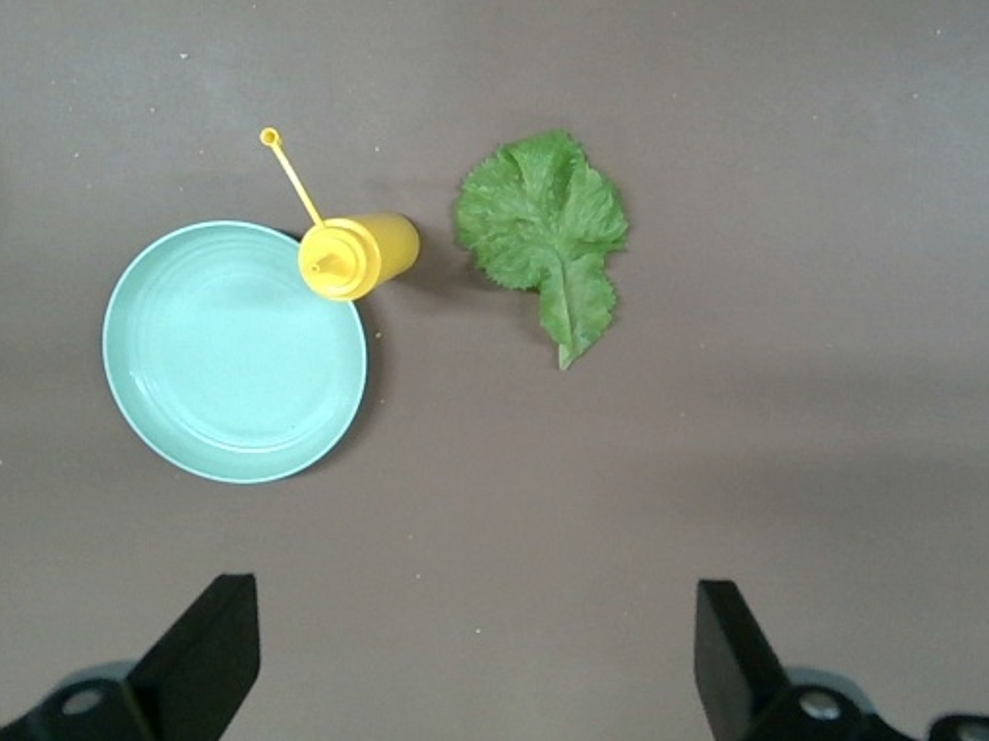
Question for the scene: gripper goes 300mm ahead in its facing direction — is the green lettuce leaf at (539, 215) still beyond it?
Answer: Yep.
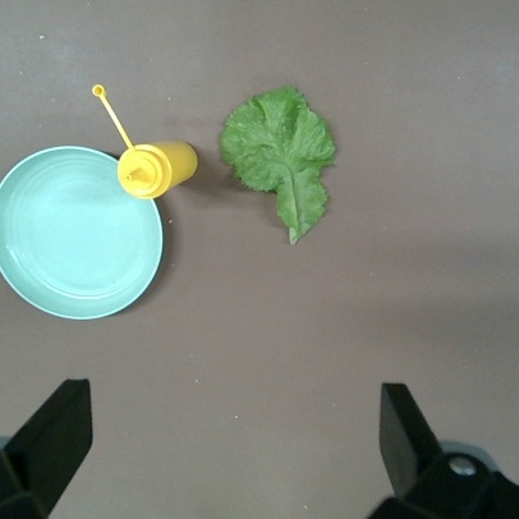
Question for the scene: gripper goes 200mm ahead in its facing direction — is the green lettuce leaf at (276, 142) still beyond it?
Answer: Yep.
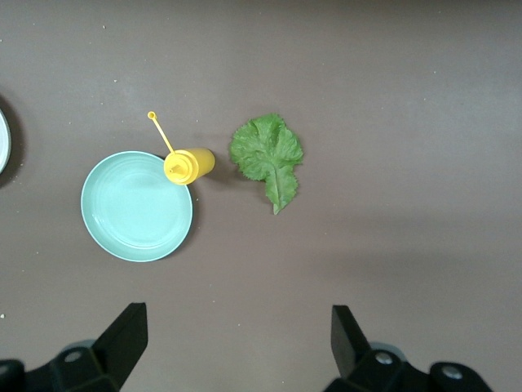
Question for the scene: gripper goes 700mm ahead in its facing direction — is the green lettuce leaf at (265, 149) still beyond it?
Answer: Nope.
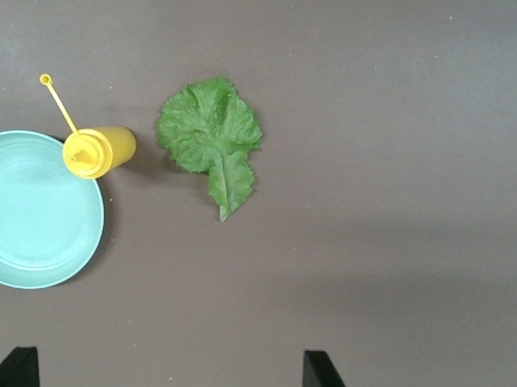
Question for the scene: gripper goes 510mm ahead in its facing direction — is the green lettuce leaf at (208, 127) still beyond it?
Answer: Nope.
